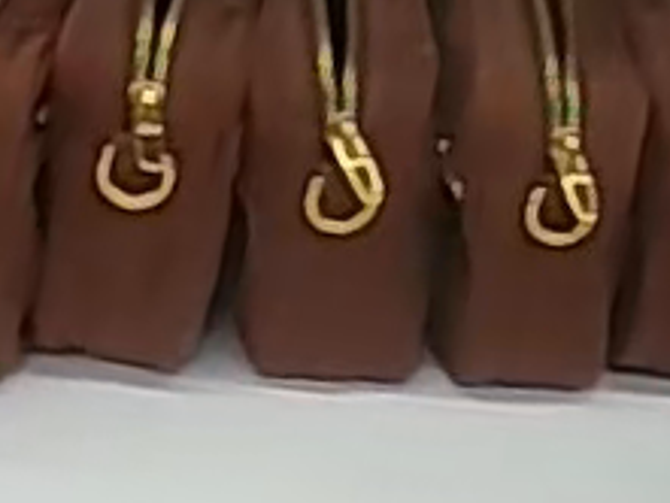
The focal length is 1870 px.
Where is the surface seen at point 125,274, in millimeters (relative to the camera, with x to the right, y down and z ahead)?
(-68, 7, 607)

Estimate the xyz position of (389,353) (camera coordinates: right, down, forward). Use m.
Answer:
(0.019, 0.035, 0.646)

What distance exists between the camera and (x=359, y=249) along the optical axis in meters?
0.63

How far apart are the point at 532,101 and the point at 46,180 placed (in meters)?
0.16

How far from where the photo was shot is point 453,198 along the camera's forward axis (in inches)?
24.44

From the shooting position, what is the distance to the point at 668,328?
64.1 cm

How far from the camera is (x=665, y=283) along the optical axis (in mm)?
631

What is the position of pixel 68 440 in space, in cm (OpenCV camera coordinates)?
(-8.4, 6.0, 58.7)

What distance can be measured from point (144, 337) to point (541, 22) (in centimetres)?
16.7

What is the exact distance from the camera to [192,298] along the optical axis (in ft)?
2.04

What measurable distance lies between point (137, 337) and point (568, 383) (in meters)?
0.15

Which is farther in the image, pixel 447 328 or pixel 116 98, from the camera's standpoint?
pixel 447 328

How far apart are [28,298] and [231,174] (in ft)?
0.27

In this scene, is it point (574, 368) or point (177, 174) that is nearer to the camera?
point (177, 174)

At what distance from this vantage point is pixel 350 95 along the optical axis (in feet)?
1.96

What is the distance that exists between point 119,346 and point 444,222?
0.381ft

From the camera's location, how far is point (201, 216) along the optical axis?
0.60 m

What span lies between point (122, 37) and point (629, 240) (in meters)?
0.18

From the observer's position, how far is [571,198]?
597 millimetres

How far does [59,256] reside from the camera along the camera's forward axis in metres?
0.60
